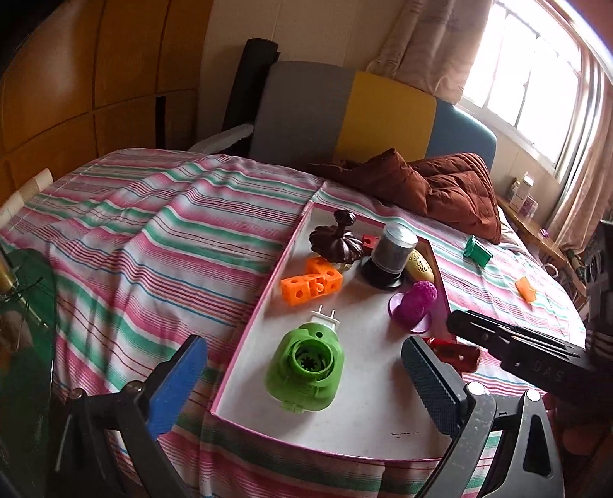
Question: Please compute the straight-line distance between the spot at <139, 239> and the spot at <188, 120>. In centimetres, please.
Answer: ~125.5 centimeters

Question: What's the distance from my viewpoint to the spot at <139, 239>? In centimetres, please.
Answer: ~24.7 centimeters

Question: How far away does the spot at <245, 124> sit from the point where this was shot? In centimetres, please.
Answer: ~94.4 centimeters

